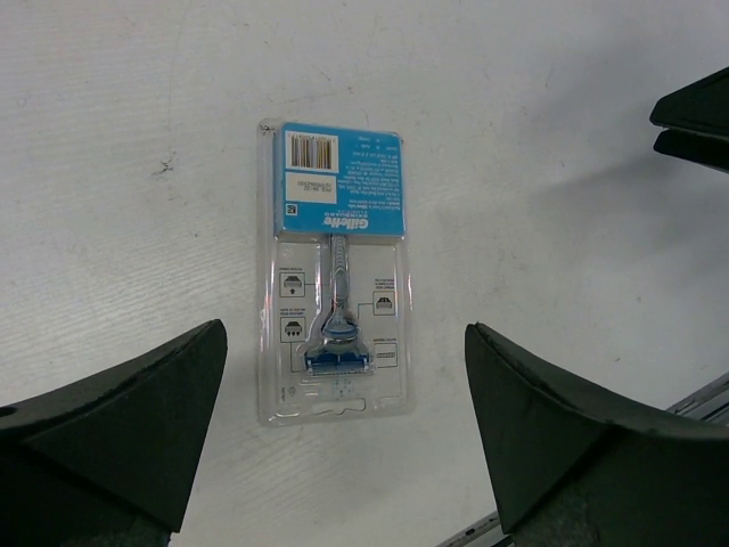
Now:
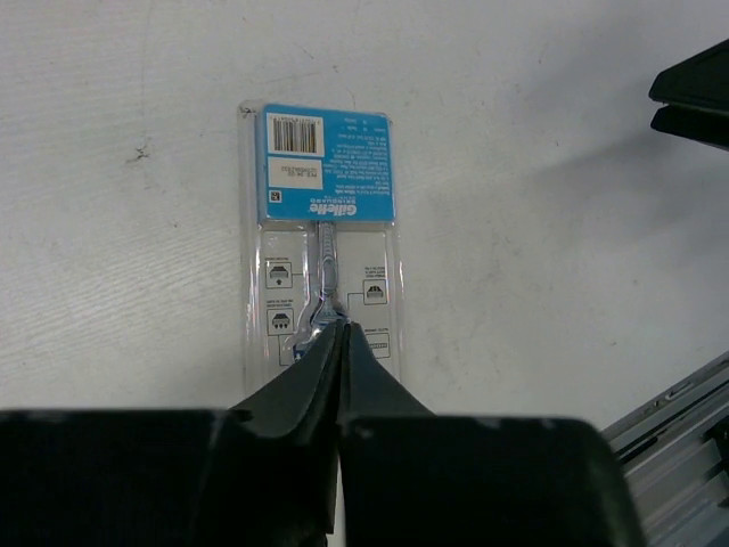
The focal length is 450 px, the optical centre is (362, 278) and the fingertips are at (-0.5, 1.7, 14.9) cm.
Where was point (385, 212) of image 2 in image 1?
[396, 226]
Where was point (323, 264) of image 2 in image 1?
[335, 275]
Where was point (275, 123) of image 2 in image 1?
[292, 140]
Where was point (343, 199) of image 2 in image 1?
[355, 214]
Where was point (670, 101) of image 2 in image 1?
[670, 126]
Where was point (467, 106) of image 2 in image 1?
[476, 127]
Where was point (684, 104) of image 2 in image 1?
[682, 128]
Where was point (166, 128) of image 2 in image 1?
[190, 143]
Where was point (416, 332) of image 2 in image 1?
[423, 342]
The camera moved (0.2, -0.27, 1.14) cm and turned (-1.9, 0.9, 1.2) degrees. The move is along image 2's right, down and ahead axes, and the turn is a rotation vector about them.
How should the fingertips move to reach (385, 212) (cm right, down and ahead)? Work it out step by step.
Same point in image 1: (396, 226)
Lens distortion: small
Corrected for the turn = (396, 226) rotated by (1.9, -0.9, -1.2) degrees = (388, 210)
Shift in x = 388 - 385 = 3 px, too small to triangulate
Estimated depth ~ 27.8 cm
Right of the camera = (x - centre x) * depth / focal length = (385 - 362) * 27.8 / 450 = 1.4 cm
Down from the camera = (y - centre y) * depth / focal length = (212 - 278) * 27.8 / 450 = -4.1 cm
Offset = (right, down, depth) - fingertips = (1.4, -4.1, 27.8) - (-0.5, 1.7, 14.9) = (1.9, -5.8, 12.9) cm
Between the fingers? no
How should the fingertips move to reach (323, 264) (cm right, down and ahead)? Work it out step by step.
Same point in image 1: (335, 275)
Lens distortion: small
Corrected for the turn = (335, 275) rotated by (1.9, -0.9, -1.2) degrees = (328, 261)
Shift in x = 328 - 323 = 5 px, too small to triangulate
Estimated depth ~ 28.1 cm
Right of the camera = (x - centre x) * depth / focal length = (323 - 362) * 28.1 / 450 = -2.4 cm
Down from the camera = (y - centre y) * depth / focal length = (264 - 278) * 28.1 / 450 = -0.9 cm
Offset = (right, down, depth) - fingertips = (-2.4, -0.9, 28.1) - (-0.5, 1.7, 14.9) = (-1.9, -2.6, 13.2) cm
Between the fingers? no
